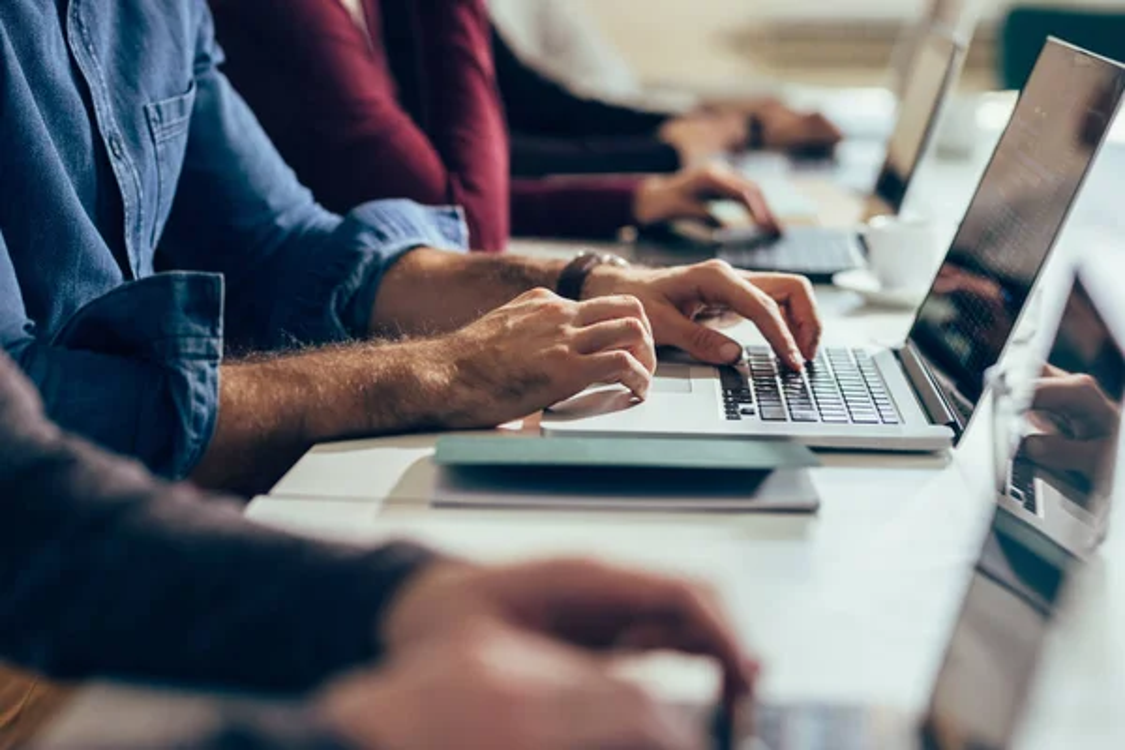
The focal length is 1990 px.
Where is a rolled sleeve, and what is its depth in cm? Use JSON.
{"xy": [137, 370], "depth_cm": 118.2}
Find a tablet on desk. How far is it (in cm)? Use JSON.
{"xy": [625, 473], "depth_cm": 114.3}
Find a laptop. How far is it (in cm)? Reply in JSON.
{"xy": [884, 194], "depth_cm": 197.8}
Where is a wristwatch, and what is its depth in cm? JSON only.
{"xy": [584, 272], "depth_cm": 146.4}
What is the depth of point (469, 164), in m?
1.829
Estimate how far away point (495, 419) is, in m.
1.239
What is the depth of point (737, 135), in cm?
245.7
